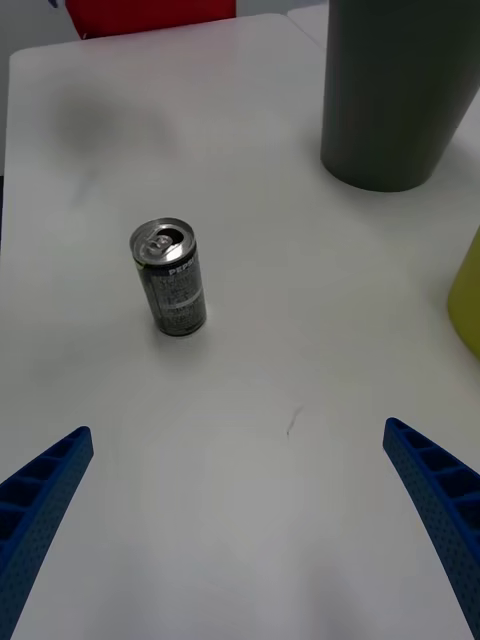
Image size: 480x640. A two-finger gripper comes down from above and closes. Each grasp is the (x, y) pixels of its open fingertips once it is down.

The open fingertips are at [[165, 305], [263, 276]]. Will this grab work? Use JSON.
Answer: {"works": false, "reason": "slips"}

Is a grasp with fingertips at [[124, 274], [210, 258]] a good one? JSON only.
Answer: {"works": true}

